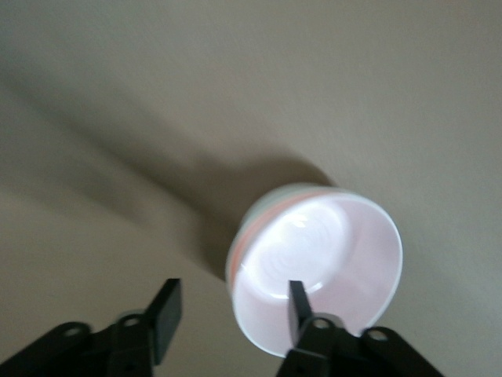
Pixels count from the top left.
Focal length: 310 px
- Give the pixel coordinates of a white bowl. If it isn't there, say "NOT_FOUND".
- 260,211
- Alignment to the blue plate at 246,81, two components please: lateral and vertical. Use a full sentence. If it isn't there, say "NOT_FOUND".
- NOT_FOUND
